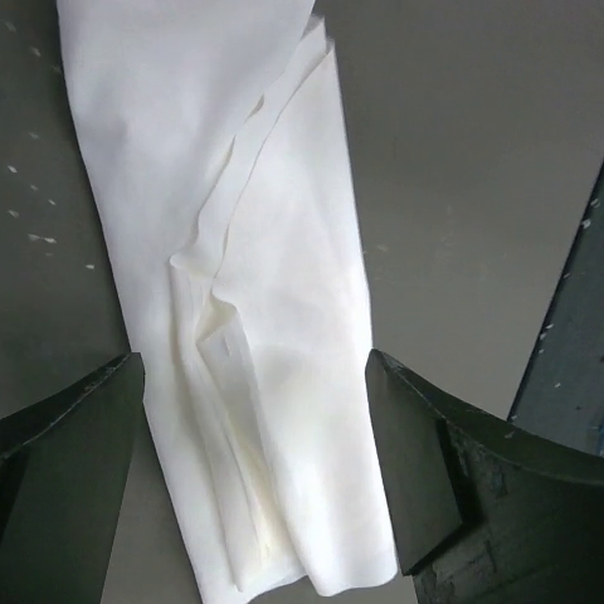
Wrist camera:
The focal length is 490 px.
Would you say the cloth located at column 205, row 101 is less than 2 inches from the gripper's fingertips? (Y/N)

N

